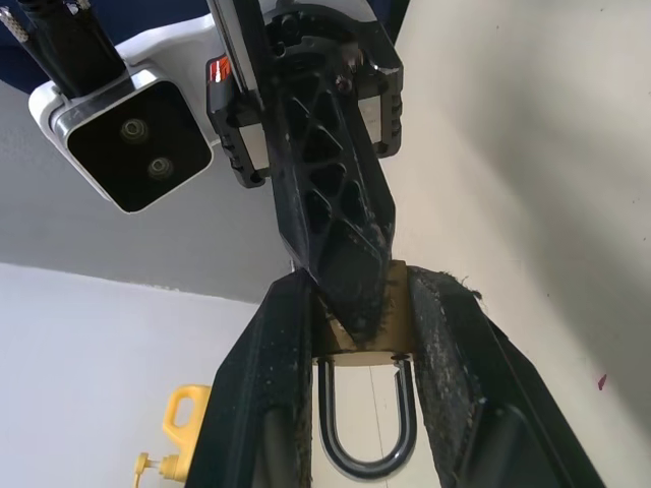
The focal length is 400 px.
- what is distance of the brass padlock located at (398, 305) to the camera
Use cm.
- Looks like 9.1 cm.
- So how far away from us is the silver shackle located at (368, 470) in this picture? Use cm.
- 8.6 cm, roughly.
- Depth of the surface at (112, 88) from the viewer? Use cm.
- Roughly 13.0 cm.
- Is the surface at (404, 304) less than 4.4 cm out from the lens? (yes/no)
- No.
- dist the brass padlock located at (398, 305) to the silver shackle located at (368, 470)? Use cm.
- Roughly 3.6 cm.
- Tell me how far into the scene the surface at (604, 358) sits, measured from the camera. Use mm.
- Close to 169 mm.
